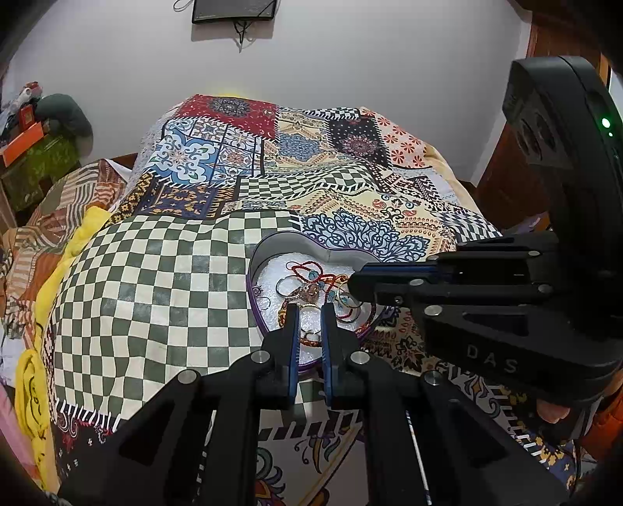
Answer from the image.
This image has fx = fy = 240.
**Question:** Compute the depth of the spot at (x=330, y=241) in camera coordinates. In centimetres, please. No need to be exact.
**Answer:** 22 centimetres from the camera.

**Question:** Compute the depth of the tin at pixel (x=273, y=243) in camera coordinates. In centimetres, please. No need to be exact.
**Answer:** 18 centimetres from the camera.

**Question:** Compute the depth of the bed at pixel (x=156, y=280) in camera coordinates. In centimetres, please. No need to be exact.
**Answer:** 15 centimetres from the camera.

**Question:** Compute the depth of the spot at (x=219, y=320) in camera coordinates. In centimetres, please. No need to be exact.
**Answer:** 16 centimetres from the camera.

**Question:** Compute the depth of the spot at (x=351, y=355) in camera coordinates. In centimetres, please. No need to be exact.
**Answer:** 8 centimetres from the camera.

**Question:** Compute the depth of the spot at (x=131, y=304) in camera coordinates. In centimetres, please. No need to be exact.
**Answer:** 13 centimetres from the camera.

